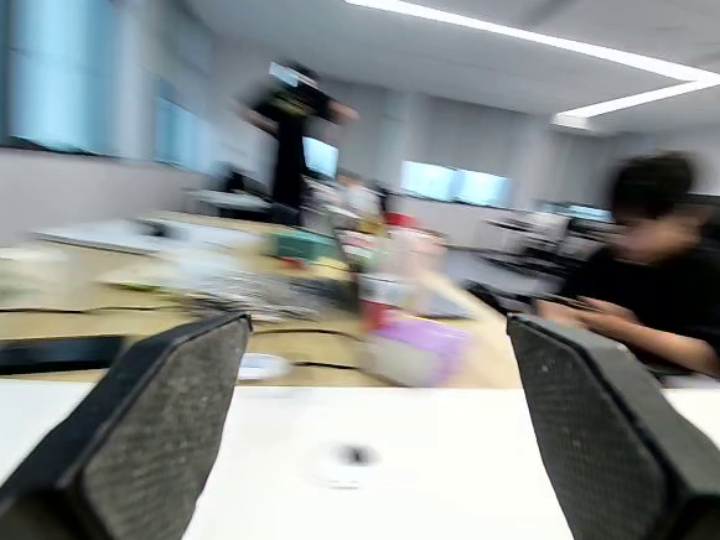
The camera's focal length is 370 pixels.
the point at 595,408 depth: 6cm
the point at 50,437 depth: 5cm
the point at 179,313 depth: 55cm
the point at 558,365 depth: 7cm
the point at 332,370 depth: 46cm
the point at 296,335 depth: 54cm
